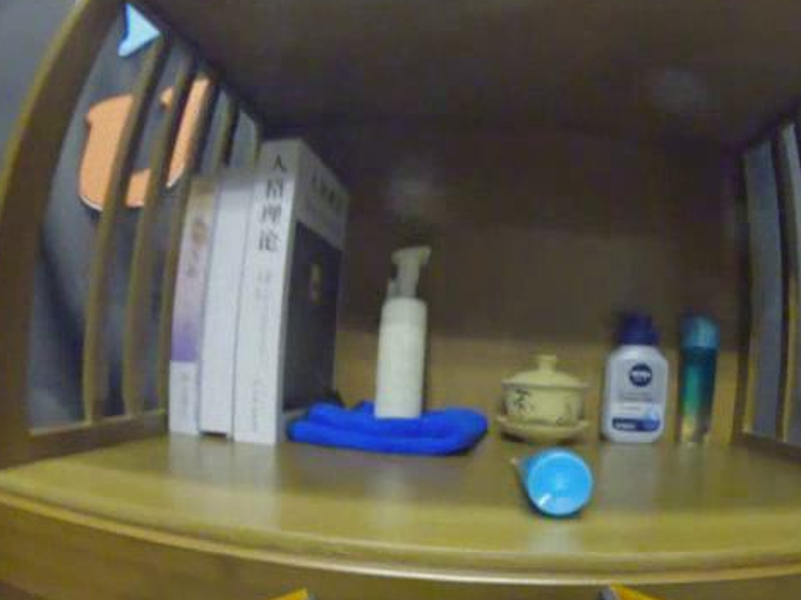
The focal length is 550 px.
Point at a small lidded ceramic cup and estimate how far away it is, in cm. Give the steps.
Position in the image: (544, 400)
Endpoints: (501, 398), (585, 398)
Apparent span = 585 - 501 = 84 px
Actual span ≈ 7.4 cm
Depth = focal length · actual span / apparent span = 550 · 7.4 / 84 = 48.5 cm
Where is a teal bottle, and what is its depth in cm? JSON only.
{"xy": [698, 378], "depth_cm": 51.3}
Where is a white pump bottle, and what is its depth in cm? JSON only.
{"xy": [402, 336], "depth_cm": 49.8}
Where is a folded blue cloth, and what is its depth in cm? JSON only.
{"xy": [388, 429], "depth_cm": 42.1}
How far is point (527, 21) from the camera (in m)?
0.322
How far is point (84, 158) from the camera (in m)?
0.804
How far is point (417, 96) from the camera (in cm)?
45.6
